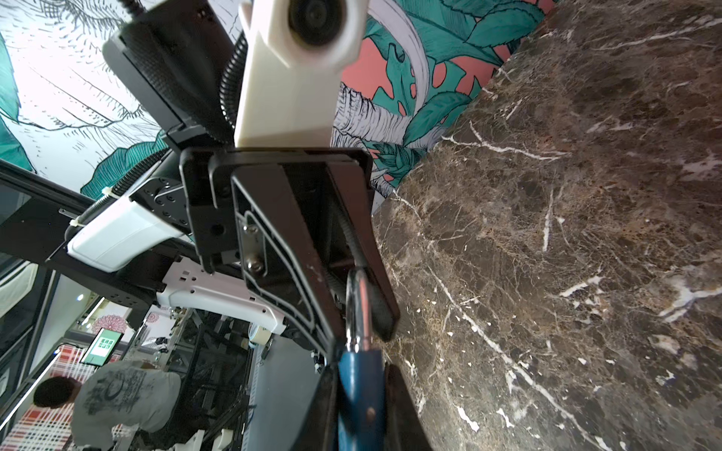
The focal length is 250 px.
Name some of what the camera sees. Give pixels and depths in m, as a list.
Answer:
- steel shackle (358,304): 0.082 m
- blue padlock (360,391): 0.072 m

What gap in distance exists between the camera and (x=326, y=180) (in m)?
0.128

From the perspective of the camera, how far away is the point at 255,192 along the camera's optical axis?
102mm

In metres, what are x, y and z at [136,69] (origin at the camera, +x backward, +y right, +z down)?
(-0.147, -0.128, -0.089)

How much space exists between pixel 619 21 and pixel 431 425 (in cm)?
59.4

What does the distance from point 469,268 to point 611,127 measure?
0.237m

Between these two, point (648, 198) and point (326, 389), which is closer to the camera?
point (326, 389)

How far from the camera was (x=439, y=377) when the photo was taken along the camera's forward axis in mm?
343

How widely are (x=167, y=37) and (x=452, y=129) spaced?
0.547 metres

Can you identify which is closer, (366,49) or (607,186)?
(607,186)

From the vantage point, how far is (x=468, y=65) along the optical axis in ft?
1.878

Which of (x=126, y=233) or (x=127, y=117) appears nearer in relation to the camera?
(x=126, y=233)

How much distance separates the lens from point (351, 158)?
0.154 meters

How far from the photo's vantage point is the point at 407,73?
1.843 feet

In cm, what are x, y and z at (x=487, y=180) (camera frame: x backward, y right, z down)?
(-42.8, 21.9, -8.4)

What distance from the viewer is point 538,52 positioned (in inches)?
18.45

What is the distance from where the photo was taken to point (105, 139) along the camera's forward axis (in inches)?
21.38

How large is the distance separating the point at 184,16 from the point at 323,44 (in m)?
0.104
